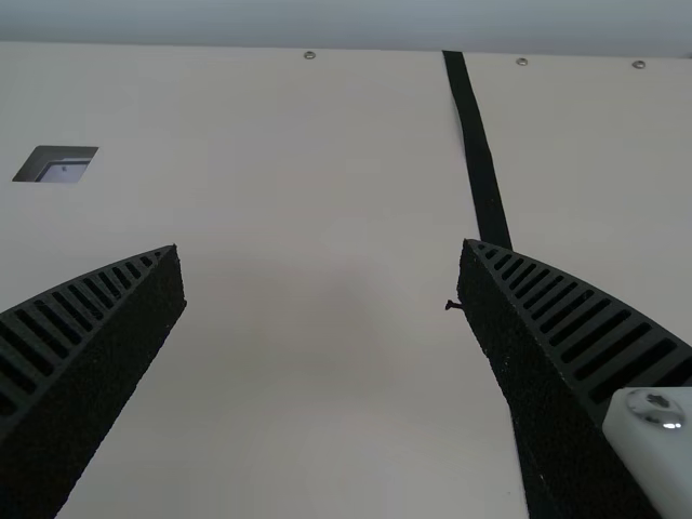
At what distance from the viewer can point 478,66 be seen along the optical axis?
1.632 ft

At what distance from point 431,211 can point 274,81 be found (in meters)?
0.254

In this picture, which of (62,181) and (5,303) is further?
(62,181)

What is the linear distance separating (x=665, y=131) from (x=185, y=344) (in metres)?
0.496

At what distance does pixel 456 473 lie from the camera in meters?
0.243

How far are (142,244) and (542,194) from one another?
1.131 feet

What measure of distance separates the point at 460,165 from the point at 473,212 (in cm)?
5.9

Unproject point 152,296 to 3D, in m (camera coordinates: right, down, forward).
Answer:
(-0.047, 0.009, 0.102)

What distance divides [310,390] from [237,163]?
232 millimetres

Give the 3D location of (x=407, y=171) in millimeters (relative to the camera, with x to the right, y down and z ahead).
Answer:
(56, -81, 394)

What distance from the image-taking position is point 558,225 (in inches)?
13.91

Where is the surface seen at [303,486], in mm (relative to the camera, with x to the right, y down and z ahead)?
(-25, 129, 239)

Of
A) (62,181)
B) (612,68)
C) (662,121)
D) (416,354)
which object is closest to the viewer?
(416,354)

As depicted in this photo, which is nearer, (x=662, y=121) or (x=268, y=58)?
(x=662, y=121)

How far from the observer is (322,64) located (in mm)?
505

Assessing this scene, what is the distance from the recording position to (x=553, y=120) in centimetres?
43.8

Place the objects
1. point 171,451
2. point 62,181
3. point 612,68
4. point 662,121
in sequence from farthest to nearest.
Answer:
point 612,68 > point 662,121 > point 62,181 > point 171,451

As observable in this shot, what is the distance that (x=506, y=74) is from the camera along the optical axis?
0.488 meters

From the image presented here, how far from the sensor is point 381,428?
0.846 ft

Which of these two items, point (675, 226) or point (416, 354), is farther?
point (675, 226)

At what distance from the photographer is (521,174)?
0.389m

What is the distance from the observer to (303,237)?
0.348 m
